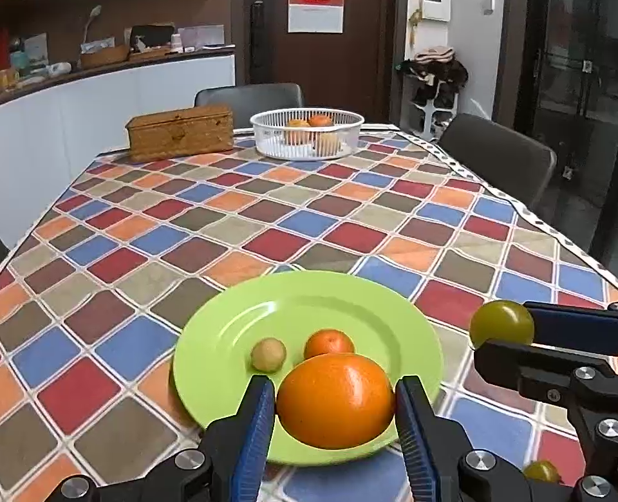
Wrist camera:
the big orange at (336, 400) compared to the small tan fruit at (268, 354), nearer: the big orange
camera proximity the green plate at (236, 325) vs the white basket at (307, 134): the green plate
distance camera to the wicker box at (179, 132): 87.1 cm
